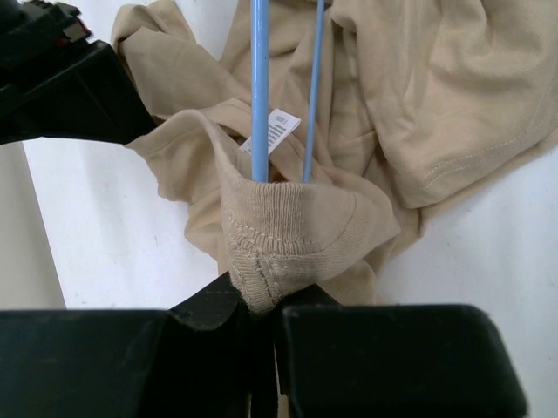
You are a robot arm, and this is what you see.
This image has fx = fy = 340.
**Question:** Can you tell if point (69, 96) is closer to the camera than point (517, 25)?
**Answer:** No.

**Question:** What distance separates point (289, 220) from the camera?
**Answer:** It's about 8.9 centimetres away.

**Question:** whether point (531, 53) is farther from the viewer than point (506, 320)
**Answer:** No.

**Question:** What is the distance between the camera and point (423, 50)?
**Answer:** About 17.0 centimetres from the camera.

